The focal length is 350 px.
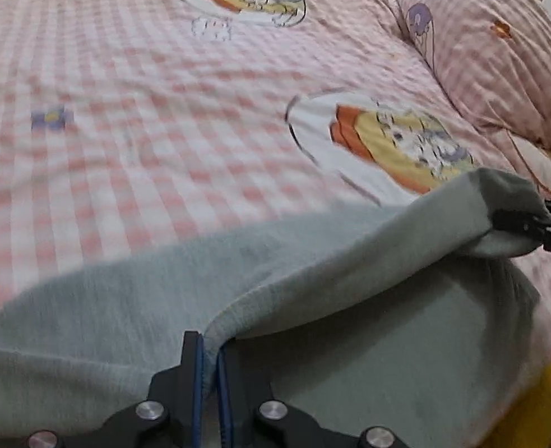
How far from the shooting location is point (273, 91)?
0.45 metres

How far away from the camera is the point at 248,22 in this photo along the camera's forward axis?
65.2cm

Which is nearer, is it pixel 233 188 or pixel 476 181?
pixel 476 181

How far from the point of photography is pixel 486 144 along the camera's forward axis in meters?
0.56

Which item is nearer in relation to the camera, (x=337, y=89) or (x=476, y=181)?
(x=476, y=181)

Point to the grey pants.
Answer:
[330,258]

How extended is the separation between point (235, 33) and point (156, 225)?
503mm

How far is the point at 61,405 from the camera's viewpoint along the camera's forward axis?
0.10 m

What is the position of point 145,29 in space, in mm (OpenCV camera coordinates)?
(-216, -363, 523)

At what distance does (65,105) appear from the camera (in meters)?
0.34

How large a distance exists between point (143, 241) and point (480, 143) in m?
0.61

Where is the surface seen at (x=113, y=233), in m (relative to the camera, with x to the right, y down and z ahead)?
(-0.123, 0.006, 0.241)

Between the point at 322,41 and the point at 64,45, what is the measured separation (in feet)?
1.73

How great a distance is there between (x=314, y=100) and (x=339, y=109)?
0.04 metres

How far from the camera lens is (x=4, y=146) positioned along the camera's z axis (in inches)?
10.72

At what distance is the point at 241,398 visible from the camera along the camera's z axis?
0.266 feet

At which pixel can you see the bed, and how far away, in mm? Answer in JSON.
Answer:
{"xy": [106, 96], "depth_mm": 362}

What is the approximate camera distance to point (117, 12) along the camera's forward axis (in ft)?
1.80

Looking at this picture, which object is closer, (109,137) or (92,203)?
(92,203)
